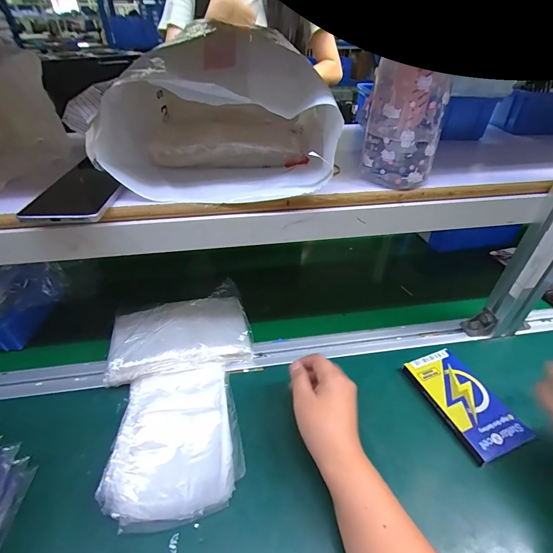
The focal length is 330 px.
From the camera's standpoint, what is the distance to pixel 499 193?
0.389m

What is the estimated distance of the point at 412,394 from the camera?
42.0cm

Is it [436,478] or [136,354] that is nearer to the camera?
[436,478]

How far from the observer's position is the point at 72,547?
302mm

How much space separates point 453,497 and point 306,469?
6.29 inches

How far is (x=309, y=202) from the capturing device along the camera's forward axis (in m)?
0.357

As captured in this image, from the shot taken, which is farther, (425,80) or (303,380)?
(303,380)

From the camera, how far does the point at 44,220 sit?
30.1cm

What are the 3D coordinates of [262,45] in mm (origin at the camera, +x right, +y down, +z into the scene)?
(-14, -237, 335)

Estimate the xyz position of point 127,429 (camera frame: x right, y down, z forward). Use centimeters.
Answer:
(-17.1, 17.5, 37.6)

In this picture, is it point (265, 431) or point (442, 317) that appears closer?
point (265, 431)

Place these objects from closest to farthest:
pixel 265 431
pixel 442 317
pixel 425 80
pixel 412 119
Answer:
1. pixel 425 80
2. pixel 412 119
3. pixel 265 431
4. pixel 442 317

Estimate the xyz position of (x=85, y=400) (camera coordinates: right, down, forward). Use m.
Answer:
(-0.245, 0.159, 0.421)

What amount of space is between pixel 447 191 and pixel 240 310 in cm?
32.2

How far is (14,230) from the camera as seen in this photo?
0.323m

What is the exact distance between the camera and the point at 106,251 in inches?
14.25

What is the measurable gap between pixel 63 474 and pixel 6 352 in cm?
23.2

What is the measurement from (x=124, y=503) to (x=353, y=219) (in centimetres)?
37.1

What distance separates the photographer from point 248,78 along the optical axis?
1.051ft

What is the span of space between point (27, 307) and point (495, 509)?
0.615 metres

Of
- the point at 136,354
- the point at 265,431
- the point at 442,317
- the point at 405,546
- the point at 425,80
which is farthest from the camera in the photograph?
the point at 442,317

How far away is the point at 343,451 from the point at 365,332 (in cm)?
23.8

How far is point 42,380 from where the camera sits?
1.480 feet
